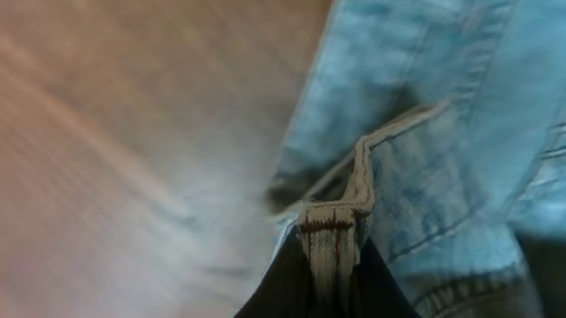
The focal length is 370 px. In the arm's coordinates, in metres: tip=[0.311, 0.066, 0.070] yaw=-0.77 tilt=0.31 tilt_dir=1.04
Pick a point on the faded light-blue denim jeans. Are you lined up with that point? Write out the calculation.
Faded light-blue denim jeans: pixel (510, 24)
Going straight down, the gripper lands at: (330, 245)
Error right in the image ≈ 0.067 m
Error up in the image ≈ 0.063 m
Image right, in the arm's axes = (cos(yaw), sin(yaw)) = (cos(-0.77), sin(-0.77)) = (0.718, -0.696)
Image up, in the arm's axes = (-sin(yaw), cos(yaw)) = (0.696, 0.718)
Move = error right * image right + error up * image up = 0.067 * (0.718, -0.696) + 0.063 * (0.696, 0.718) = (0.092, -0.001) m
Goal = tip + move = (0.311, 0.066) + (0.092, -0.001) = (0.403, 0.065) m
Distance to move = sqrt(0.092^2 + (-0.001)^2) = 0.092 m
Lined up (within 0.02 m)? 0.092 >= 0.02, so no
